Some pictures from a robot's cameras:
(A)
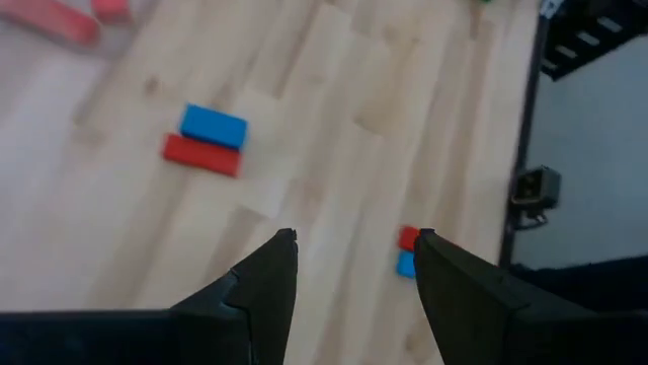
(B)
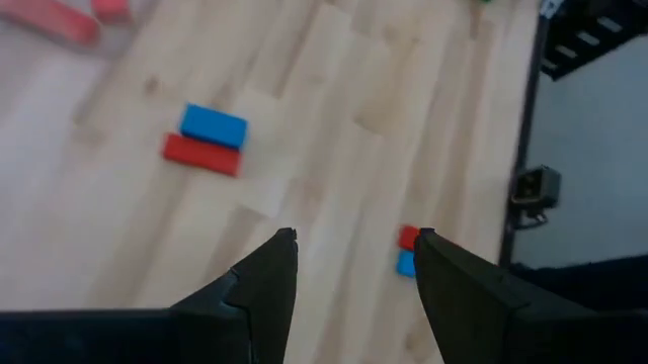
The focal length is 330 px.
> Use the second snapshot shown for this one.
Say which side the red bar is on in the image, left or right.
left
